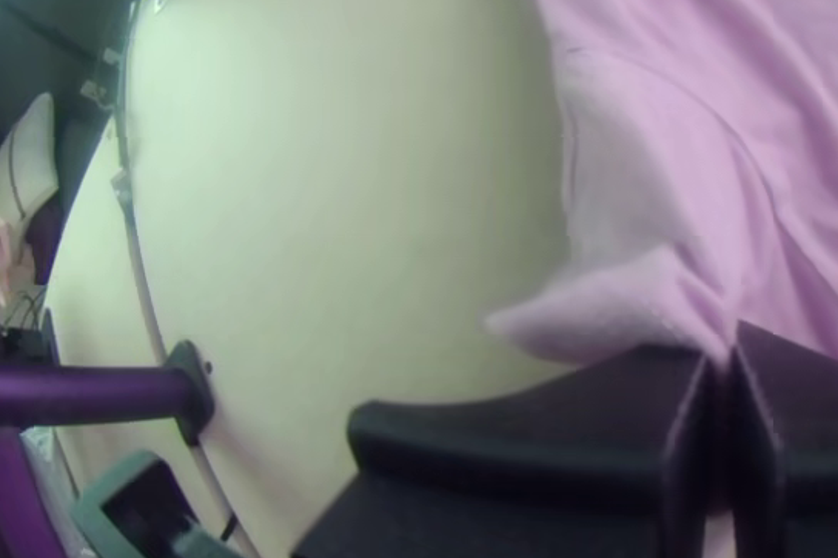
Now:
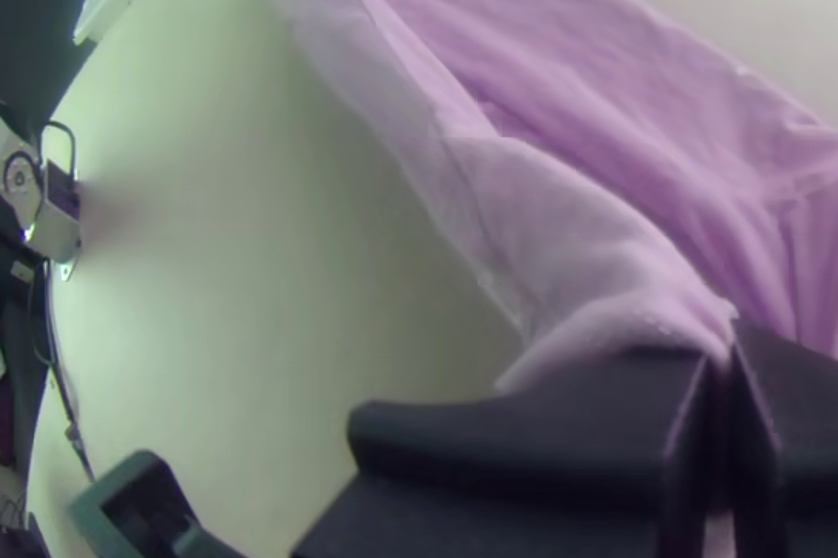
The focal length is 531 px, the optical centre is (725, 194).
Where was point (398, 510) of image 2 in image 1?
on the gripper
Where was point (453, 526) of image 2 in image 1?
on the gripper
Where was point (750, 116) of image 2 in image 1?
out of view
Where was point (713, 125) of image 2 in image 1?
out of view
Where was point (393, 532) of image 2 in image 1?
on the gripper
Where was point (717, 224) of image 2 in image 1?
out of view
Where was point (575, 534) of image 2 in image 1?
on the gripper
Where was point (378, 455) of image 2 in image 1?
on the gripper
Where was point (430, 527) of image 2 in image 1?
on the gripper
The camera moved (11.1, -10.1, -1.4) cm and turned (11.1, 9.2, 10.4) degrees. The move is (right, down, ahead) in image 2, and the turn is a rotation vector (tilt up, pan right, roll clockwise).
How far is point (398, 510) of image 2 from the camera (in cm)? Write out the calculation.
Match in image 1: it moves with the camera, so can't triangulate
Estimated depth: about 3.6 cm
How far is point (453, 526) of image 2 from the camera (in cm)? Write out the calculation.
Match in image 1: it moves with the camera, so can't triangulate
Estimated depth: about 3.6 cm
